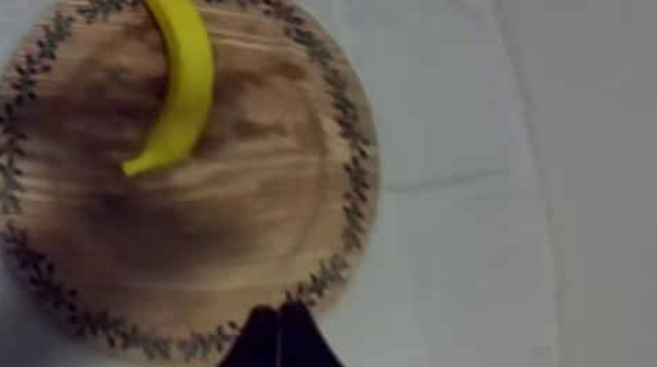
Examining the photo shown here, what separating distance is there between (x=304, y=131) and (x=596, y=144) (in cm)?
30.7

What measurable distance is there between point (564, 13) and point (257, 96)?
13.33 inches

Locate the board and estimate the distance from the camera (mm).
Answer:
(235, 226), 399 mm

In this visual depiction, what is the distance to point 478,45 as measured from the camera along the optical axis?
536 millimetres

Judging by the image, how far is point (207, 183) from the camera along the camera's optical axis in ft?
1.291

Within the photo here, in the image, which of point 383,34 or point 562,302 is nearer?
point 383,34

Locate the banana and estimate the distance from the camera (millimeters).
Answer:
[182,73], 361 millimeters

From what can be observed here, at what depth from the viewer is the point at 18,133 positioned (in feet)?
1.080

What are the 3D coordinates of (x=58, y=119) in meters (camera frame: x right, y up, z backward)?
(-0.188, 0.046, -0.345)

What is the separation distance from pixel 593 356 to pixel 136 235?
0.489 metres

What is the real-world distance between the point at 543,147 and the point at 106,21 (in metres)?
0.446

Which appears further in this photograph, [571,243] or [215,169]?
[571,243]

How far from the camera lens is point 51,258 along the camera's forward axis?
1.093ft

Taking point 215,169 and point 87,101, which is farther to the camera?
point 215,169

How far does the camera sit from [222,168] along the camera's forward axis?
40.0 centimetres

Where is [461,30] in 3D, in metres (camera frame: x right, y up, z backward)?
(0.136, 0.156, -0.527)

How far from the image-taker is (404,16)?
19.49 inches

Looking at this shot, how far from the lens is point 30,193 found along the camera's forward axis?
33.0cm

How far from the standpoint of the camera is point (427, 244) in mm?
481
